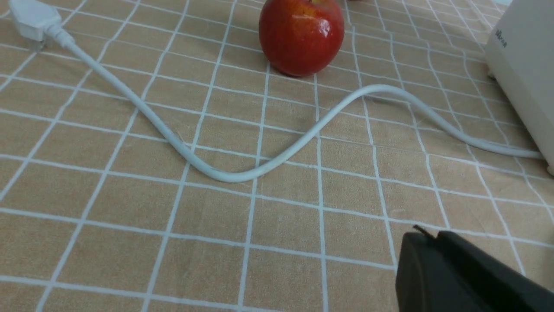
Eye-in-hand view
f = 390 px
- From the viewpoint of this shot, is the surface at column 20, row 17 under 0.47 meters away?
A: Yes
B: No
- A
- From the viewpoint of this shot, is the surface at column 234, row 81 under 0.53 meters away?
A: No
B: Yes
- B
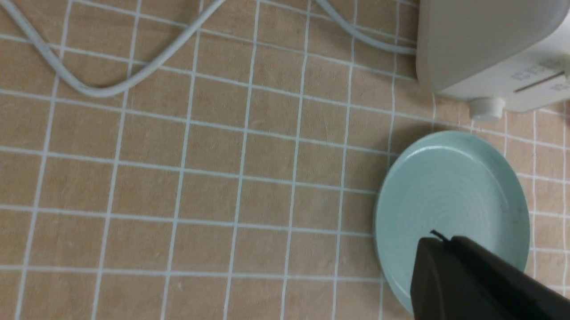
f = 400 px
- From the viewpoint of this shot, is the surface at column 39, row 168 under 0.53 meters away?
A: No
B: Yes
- B
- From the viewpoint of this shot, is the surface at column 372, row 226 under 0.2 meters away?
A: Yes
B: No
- B
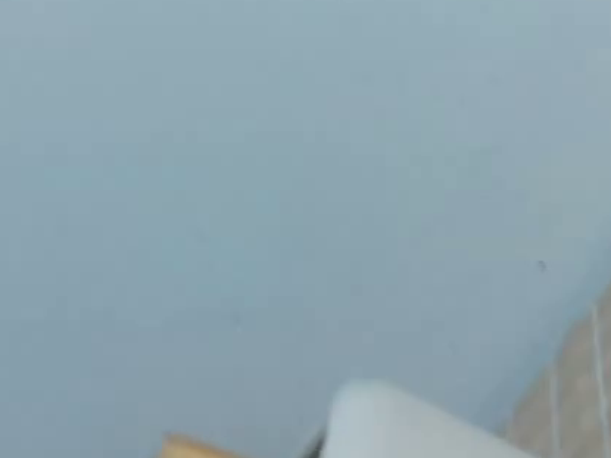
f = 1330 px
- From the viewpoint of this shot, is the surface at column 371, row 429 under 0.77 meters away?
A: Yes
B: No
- A
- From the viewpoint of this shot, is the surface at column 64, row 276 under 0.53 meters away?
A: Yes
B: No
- B
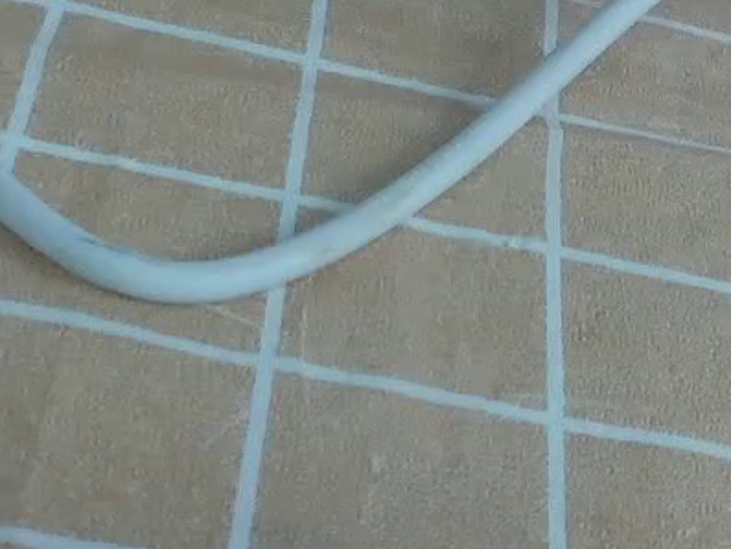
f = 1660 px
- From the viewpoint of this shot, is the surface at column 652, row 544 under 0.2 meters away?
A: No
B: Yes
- A
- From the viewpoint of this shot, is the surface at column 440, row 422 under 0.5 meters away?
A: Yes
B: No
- A
